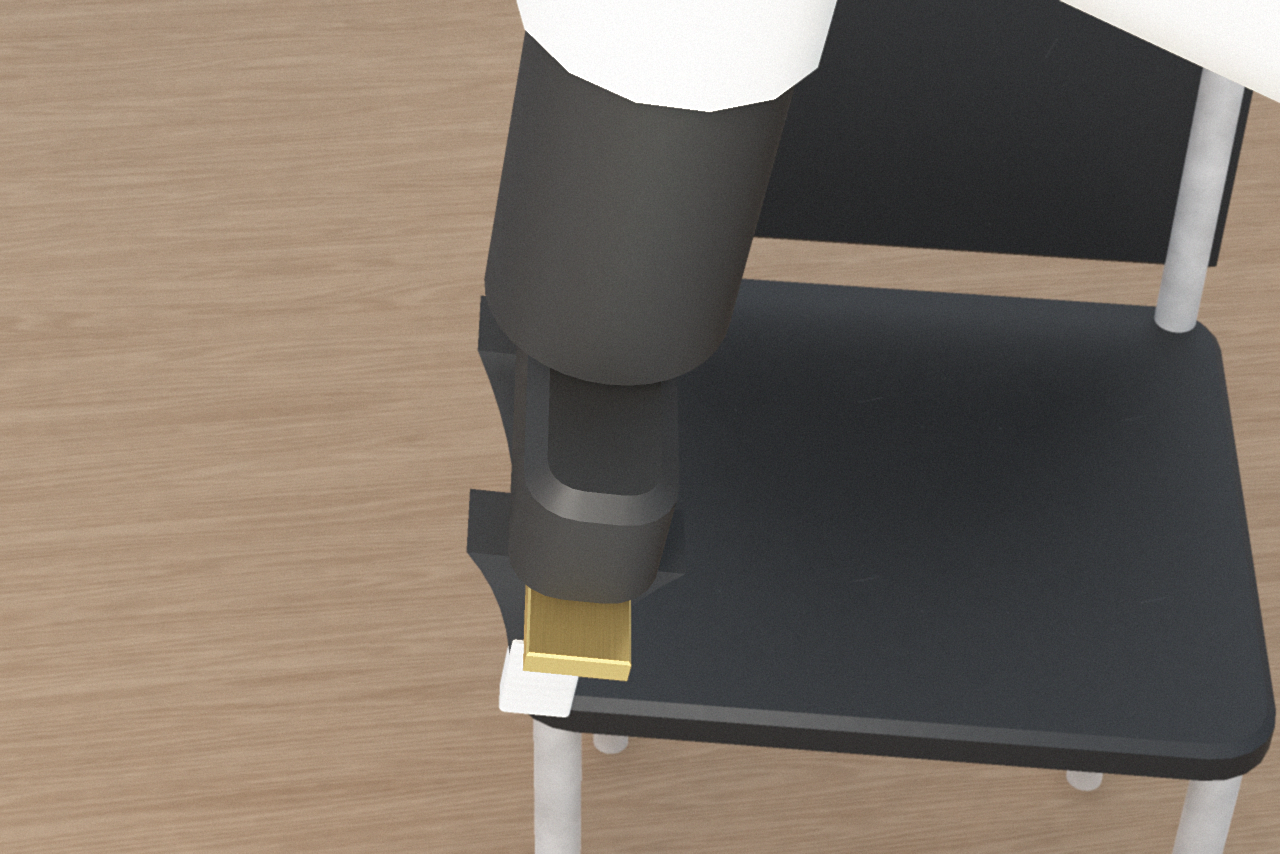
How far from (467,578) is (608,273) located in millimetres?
1707

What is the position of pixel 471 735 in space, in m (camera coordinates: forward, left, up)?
(2.003, 0.136, -0.249)

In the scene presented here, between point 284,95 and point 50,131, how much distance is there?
25.5 cm

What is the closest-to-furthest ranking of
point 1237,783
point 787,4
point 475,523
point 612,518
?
point 787,4, point 612,518, point 475,523, point 1237,783

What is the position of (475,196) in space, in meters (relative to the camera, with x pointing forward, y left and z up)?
(2.590, 0.172, 0.241)

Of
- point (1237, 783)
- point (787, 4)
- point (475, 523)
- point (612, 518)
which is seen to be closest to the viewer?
point (787, 4)

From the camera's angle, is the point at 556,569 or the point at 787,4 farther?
the point at 556,569

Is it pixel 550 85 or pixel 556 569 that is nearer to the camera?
pixel 550 85

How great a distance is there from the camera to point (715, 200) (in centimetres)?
44.2

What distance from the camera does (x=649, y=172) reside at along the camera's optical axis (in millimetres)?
433

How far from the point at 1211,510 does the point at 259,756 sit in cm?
82.2

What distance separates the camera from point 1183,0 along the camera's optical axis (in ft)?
0.957

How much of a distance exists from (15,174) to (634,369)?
2246 millimetres

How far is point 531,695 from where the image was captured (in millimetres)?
544

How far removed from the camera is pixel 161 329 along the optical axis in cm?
240.5

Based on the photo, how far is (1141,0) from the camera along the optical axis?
0.299 m

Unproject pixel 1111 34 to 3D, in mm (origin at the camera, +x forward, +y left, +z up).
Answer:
(1550, -295, 245)

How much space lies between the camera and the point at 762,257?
8.256ft

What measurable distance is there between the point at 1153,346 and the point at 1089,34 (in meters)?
0.231

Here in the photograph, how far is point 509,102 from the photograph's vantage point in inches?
107.49

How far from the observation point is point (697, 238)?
44.8 centimetres

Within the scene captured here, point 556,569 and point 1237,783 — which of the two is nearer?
point 556,569

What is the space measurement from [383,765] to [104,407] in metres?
0.532
